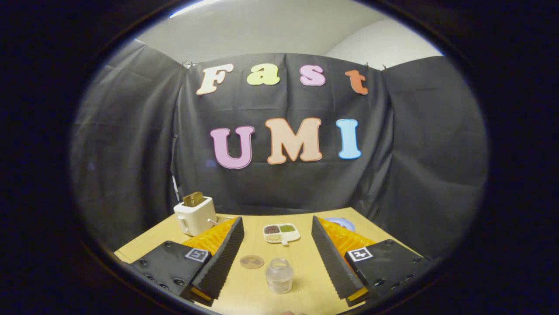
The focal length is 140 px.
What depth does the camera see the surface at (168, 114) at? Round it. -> around 0.80 m
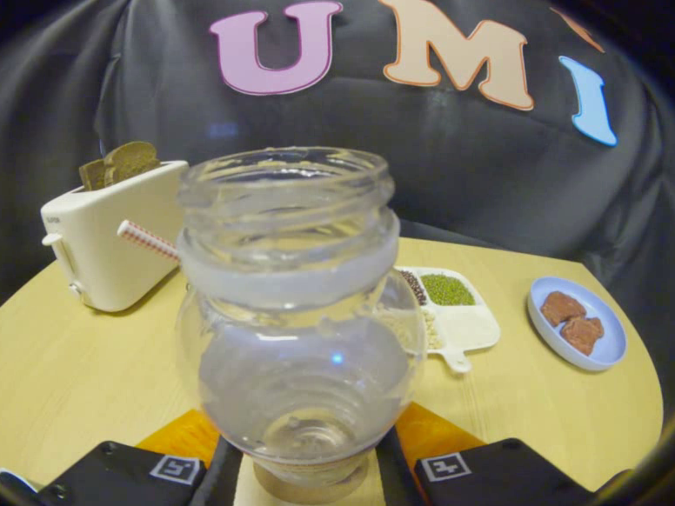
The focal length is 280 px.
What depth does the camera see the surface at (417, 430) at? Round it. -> around 0.09 m
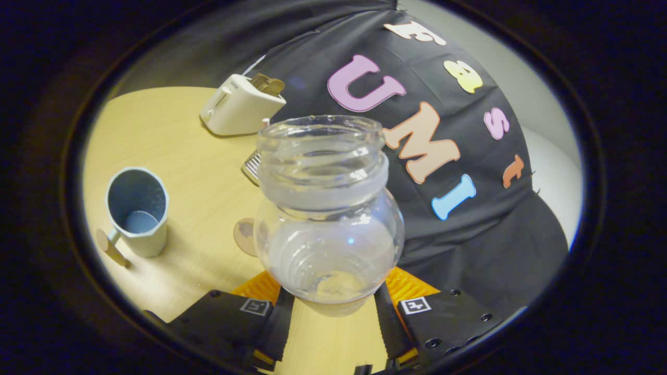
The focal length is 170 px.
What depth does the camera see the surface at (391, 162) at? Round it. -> around 0.73 m
